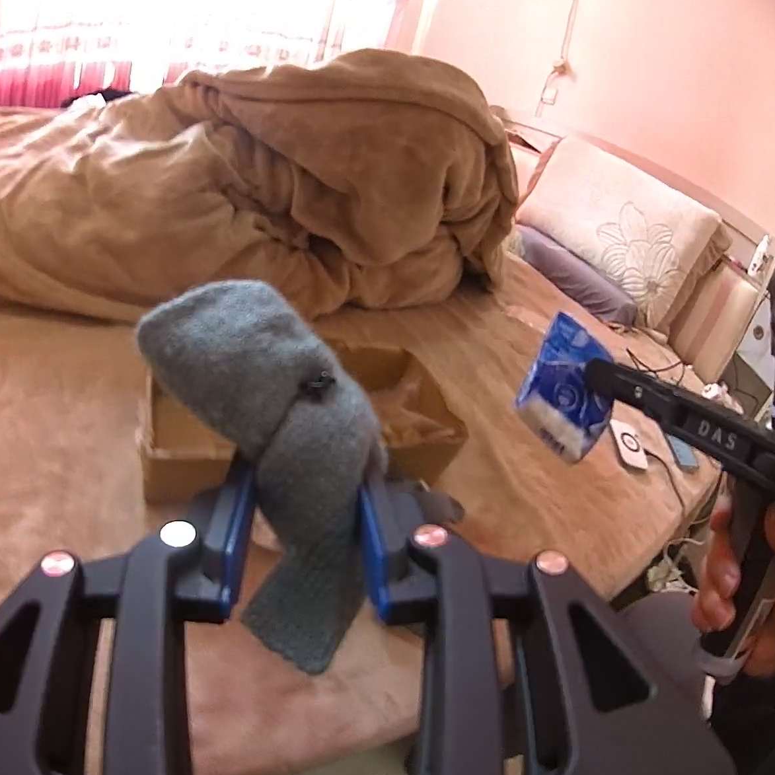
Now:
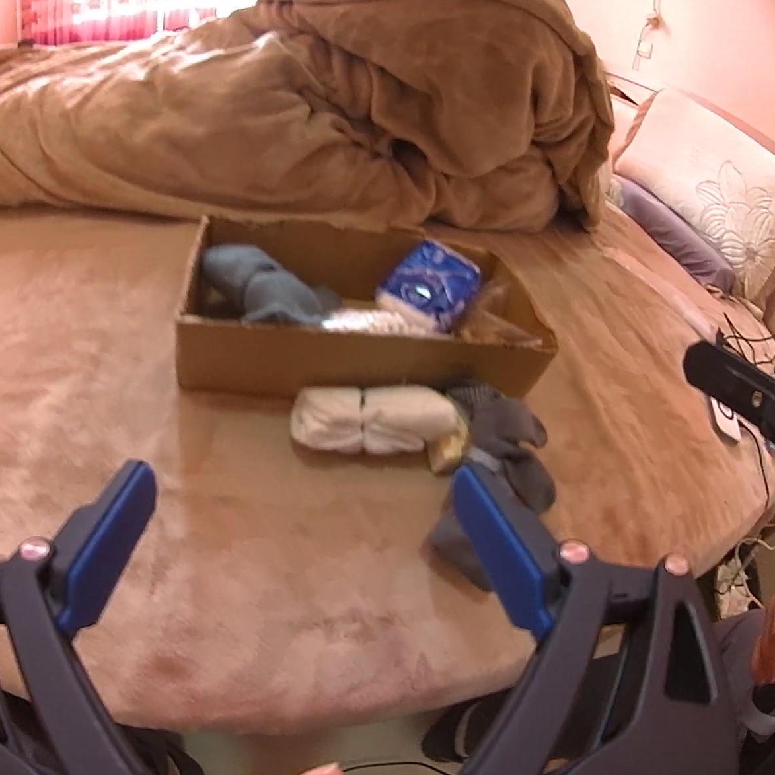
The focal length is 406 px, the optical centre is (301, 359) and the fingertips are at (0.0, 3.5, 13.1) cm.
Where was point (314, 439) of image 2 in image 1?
[274, 543]
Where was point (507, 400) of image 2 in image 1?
[428, 490]
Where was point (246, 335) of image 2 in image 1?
[210, 464]
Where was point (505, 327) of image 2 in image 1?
[420, 420]
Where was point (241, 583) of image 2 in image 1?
[234, 664]
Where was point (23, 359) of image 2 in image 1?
out of view
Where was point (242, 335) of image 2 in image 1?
[207, 464]
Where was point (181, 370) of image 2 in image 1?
[148, 490]
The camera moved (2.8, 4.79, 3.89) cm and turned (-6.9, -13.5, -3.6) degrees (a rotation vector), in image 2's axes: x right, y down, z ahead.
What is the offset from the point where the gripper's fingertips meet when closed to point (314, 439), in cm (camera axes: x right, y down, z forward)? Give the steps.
Match in image 1: (274, 543)
Lens distortion: too large to triangulate
Depth ≈ 22.0 cm
Right of the camera = (x − centre x) × depth / focal length = (314 − 301) × 22.0 / 406 = 0.7 cm
Down from the camera = (y − centre y) × depth / focal length = (439 − 359) × 22.0 / 406 = 4.3 cm
From the fingertips = (right, down, depth) − fingertips = (0.7, 4.3, 22.0) − (0.0, 3.5, 13.1) = (0.7, 0.8, 8.9) cm
Would closing now pinch that exact spot? no
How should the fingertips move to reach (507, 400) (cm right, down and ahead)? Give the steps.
Match in image 1: (428, 490)
Lens distortion: too large to triangulate
Depth ≈ 21.7 cm
Right of the camera ≈ 12.2 cm
Down from the camera ≈ 2.4 cm
From the fingertips = (right, down, depth) − fingertips = (12.2, 2.4, 21.7) − (0.0, 3.5, 13.1) = (12.2, -1.1, 8.6) cm
Would closing now pinch that exact spot? no
